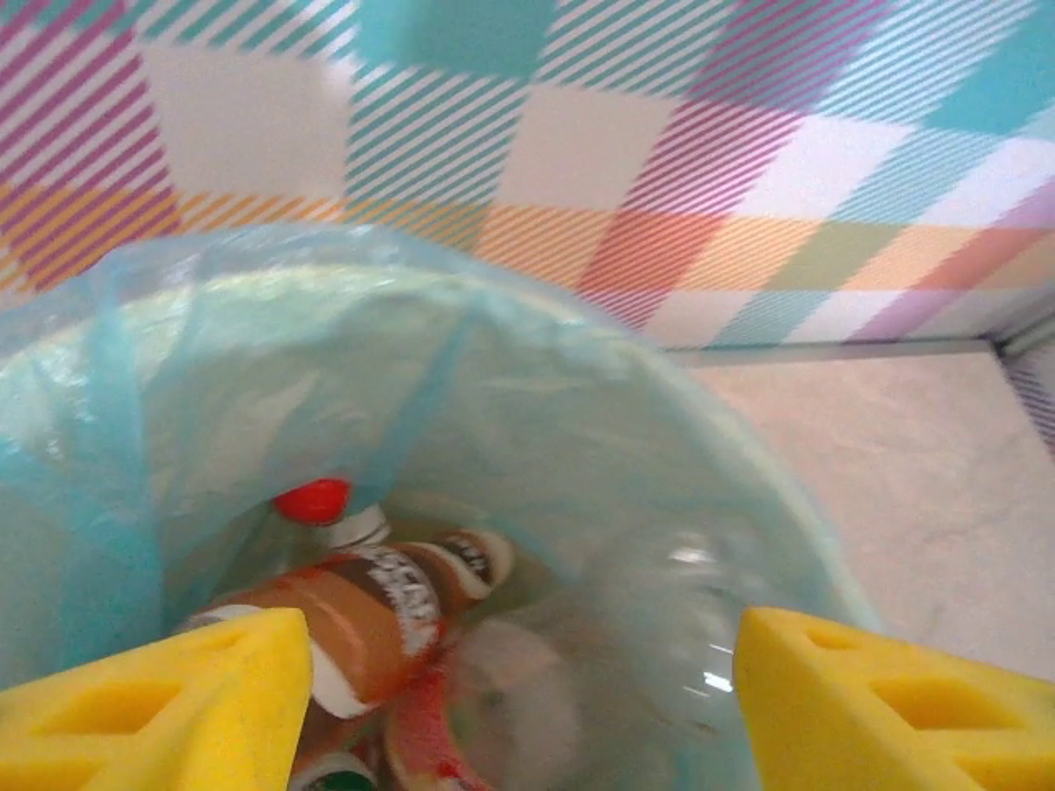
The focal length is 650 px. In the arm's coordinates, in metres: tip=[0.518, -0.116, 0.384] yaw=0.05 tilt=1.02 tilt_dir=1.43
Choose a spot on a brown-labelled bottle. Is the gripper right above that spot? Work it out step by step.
Brown-labelled bottle: at (371, 600)
Spot straight below the gripper: (381, 731)
Error right in the picture ~ -0.012 m
Error up in the picture ~ 0.039 m
Picture right, in the arm's axes = (cos(yaw), sin(yaw)) = (cos(0.05), sin(0.05)) = (0.999, 0.050)
Picture up, in the arm's axes = (-sin(yaw), cos(yaw)) = (-0.050, 0.999)
Move = error right * picture right + error up * picture up = -0.012 * (0.999, 0.050) + 0.039 * (-0.050, 0.999) = (-0.014, 0.038) m
Target = tip + move = (0.518, -0.116) + (-0.014, 0.038) = (0.504, -0.078) m
Length of the move = sqrt((-0.014)**2 + 0.038**2) = 0.040 m
Lined up (within 0.02 m)? 0.040 >= 0.02, so no
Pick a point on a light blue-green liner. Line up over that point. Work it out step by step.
Light blue-green liner: at (495, 381)
Spot straight below the gripper: (381, 731)
Error right in the picture ~ 0.020 m
Error up in the picture ~ 0.105 m
Picture right, in the arm's axes = (cos(yaw), sin(yaw)) = (cos(0.05), sin(0.05)) = (0.999, 0.050)
Picture up, in the arm's axes = (-sin(yaw), cos(yaw)) = (-0.050, 0.999)
Move = error right * picture right + error up * picture up = 0.020 * (0.999, 0.050) + 0.105 * (-0.050, 0.999) = (0.015, 0.106) m
Target = tip + move = (0.518, -0.116) + (0.015, 0.106) = (0.533, -0.010) m
Length of the move = sqrt(0.015**2 + 0.106**2) = 0.107 m
Lined up to begin with (within 0.02 m)? 0.107 >= 0.02, so no
